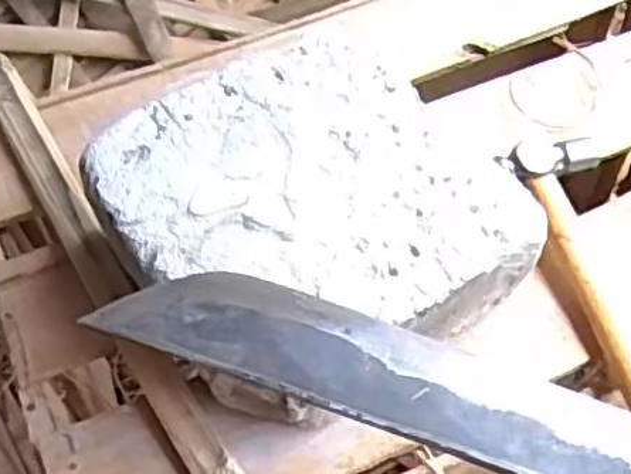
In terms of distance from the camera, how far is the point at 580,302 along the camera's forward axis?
19.06 inches

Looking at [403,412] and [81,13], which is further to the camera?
[81,13]

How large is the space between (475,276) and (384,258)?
48 mm

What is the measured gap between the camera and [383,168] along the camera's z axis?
0.441 metres

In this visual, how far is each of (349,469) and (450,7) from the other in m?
0.376

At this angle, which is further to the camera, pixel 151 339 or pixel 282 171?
pixel 282 171

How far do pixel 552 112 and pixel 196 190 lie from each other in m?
0.280

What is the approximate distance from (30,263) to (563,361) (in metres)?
0.343

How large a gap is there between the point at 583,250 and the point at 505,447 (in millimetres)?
299

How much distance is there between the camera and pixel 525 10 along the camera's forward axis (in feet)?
2.084

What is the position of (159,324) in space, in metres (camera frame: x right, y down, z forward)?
(-0.050, 0.028, 0.257)

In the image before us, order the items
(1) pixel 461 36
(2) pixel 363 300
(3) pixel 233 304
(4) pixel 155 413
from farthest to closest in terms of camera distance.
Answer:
(1) pixel 461 36 > (4) pixel 155 413 > (2) pixel 363 300 > (3) pixel 233 304

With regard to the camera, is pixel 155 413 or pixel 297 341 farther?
pixel 155 413

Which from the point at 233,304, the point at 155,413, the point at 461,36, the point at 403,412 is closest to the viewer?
the point at 403,412

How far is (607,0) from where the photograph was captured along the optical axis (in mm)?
638

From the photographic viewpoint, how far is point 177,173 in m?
0.437

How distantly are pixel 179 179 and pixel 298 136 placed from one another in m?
0.070

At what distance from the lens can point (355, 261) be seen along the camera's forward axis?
0.411 meters

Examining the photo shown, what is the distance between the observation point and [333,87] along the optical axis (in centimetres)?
46.9

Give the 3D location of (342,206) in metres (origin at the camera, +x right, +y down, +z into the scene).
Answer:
(0.014, -0.016, 0.427)

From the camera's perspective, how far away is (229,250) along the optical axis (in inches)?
16.15

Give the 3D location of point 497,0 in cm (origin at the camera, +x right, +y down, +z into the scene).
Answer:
(14.5, -18.8, 64.2)

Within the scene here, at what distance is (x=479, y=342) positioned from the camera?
485 millimetres
